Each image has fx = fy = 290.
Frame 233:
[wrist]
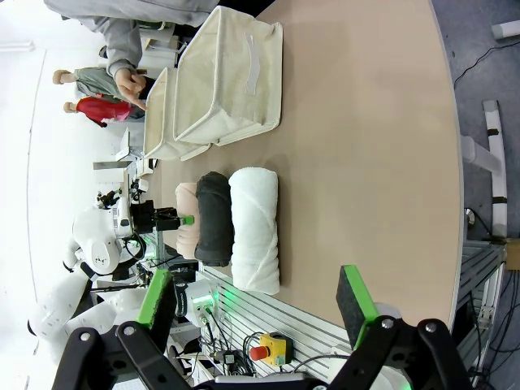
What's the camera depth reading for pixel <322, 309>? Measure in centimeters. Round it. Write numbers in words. Forty-two centimetres
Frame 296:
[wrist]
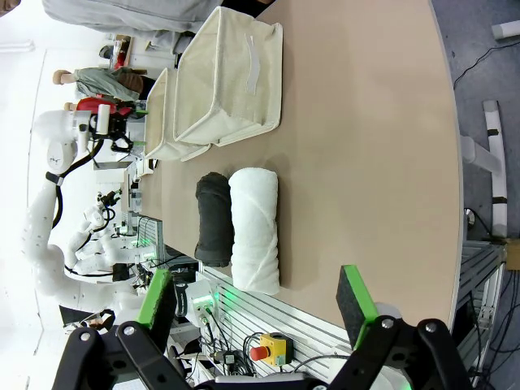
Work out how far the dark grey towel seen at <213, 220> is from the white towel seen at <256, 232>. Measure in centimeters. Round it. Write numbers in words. Eighteen centimetres
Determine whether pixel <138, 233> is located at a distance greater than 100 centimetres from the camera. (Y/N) Y
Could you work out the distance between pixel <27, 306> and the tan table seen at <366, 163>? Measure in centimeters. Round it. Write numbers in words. Five hundred twenty-four centimetres
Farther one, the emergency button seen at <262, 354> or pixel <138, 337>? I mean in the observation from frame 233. The emergency button seen at <262, 354>
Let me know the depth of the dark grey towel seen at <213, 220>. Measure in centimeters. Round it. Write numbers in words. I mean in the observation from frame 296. Sixty-three centimetres
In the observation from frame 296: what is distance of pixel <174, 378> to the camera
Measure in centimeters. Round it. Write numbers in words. Eight centimetres
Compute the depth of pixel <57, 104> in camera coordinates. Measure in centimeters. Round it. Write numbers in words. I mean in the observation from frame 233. Three hundred ninety-seven centimetres
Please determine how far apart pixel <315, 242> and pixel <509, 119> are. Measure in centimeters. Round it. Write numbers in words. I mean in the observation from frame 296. Ninety-eight centimetres
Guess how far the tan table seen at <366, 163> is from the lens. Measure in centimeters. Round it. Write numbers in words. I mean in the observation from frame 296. Thirty-six centimetres
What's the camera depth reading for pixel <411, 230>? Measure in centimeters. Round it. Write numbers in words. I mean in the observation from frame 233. Thirty centimetres
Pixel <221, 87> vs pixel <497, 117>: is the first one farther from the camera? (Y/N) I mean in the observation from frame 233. N
